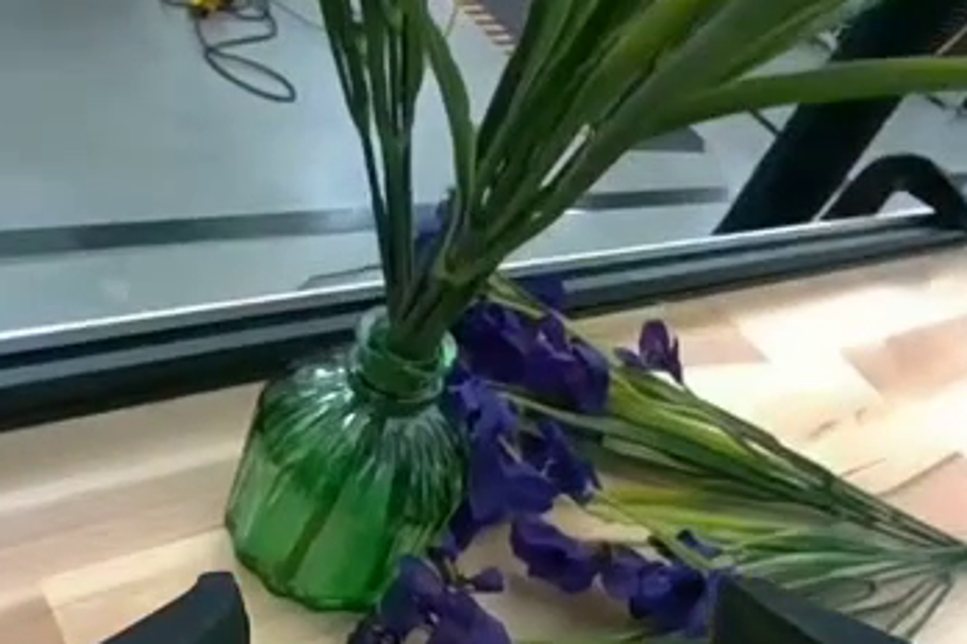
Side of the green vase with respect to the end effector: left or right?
left
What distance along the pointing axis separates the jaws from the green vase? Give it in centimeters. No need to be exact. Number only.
12
